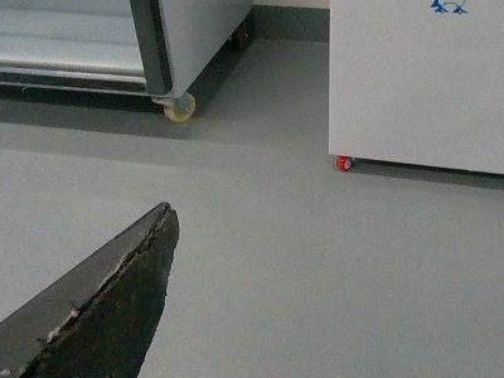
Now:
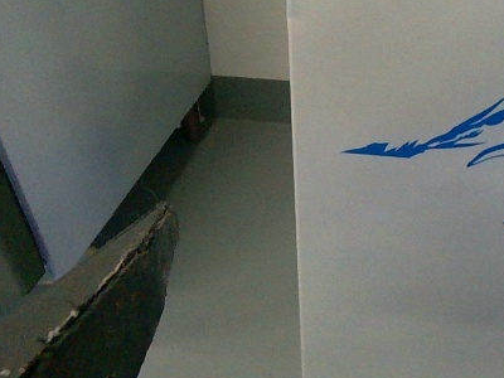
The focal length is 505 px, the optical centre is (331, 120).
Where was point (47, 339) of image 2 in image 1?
on the gripper
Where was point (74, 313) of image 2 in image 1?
on the gripper
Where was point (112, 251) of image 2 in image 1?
on the gripper
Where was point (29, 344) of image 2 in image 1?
on the gripper
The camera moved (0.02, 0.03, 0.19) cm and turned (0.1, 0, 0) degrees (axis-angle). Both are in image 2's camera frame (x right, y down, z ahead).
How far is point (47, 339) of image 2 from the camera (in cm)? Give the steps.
In image 1: it moves with the camera, so can't triangulate
Depth by eye ~ 6.3 cm
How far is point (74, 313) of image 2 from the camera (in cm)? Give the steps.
In image 1: it moves with the camera, so can't triangulate
Depth by eye ~ 6.8 cm
